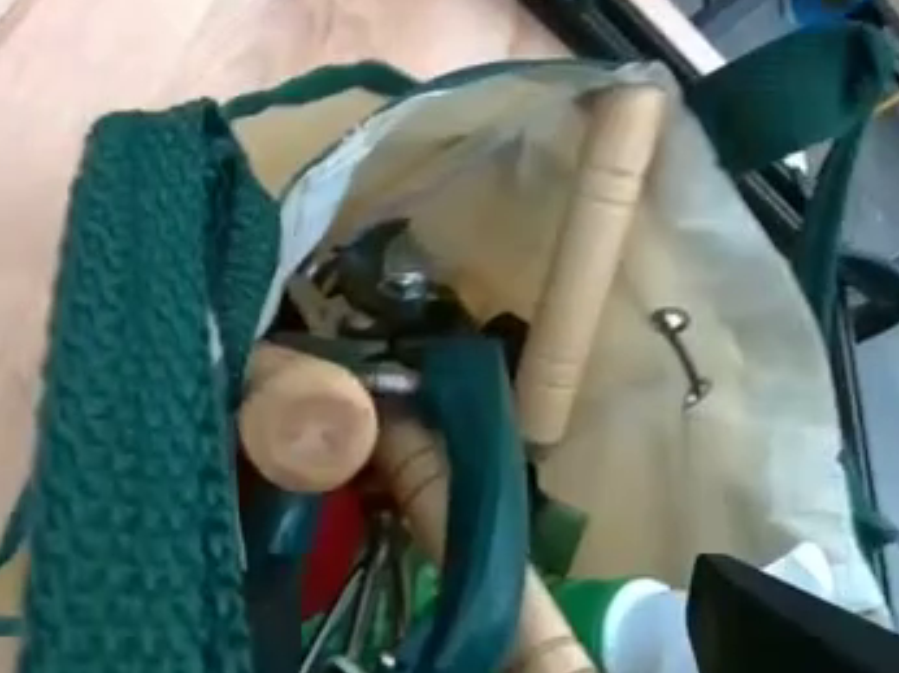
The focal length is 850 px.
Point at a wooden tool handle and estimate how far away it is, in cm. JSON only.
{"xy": [627, 110], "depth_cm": 20.4}
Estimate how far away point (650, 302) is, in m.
0.22
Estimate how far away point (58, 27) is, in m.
0.27
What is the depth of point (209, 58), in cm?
30.8
